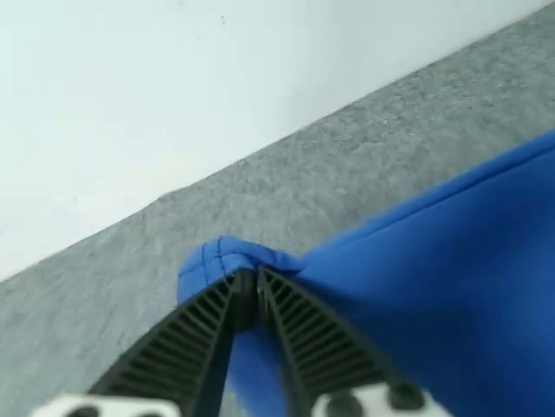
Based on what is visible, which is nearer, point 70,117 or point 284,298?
point 284,298

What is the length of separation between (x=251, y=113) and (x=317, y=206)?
0.347ft

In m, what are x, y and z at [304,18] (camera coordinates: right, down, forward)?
(0.021, -0.149, 0.314)

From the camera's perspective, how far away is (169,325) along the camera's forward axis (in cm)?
9.9

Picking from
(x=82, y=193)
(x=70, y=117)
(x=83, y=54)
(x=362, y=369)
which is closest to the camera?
(x=362, y=369)

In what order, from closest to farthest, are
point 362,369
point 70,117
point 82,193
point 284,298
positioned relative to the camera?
point 362,369 < point 284,298 < point 70,117 < point 82,193

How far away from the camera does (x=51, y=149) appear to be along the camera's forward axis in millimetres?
330

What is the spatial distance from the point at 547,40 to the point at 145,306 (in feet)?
1.354

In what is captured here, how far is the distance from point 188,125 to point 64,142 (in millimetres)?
102

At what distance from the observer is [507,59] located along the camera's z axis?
1.128 ft

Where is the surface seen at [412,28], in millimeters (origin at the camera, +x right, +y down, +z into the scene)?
(117, -156, 347)

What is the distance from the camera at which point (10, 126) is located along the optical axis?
0.305 meters

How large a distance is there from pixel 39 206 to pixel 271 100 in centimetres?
23.5

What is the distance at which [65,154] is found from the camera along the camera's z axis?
0.337 meters

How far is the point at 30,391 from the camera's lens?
13.25 inches

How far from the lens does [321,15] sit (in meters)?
0.316

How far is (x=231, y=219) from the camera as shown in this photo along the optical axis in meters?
0.359

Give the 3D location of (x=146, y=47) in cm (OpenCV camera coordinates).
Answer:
(-9.6, -11.9, 29.4)

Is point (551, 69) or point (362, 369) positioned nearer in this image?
point (362, 369)

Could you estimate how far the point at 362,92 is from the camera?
0.381m

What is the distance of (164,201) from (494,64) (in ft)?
1.081

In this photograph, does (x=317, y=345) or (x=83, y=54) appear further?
(x=83, y=54)
